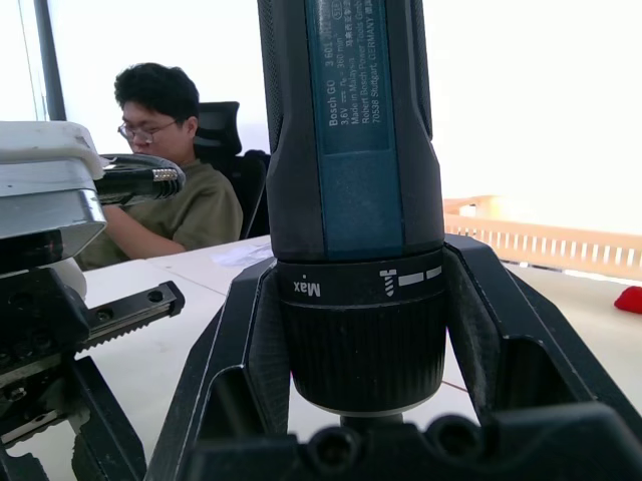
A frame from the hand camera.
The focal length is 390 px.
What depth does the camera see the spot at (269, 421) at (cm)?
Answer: Approximately 6.8 centimeters.
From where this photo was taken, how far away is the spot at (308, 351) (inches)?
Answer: Approximately 3.2 inches.
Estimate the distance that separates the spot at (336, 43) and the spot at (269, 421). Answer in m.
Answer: Approximately 0.068 meters.
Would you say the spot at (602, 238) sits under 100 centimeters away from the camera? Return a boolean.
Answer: True
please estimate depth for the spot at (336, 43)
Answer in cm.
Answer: Approximately 7.0 centimeters.
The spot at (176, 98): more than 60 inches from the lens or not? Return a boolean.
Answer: False
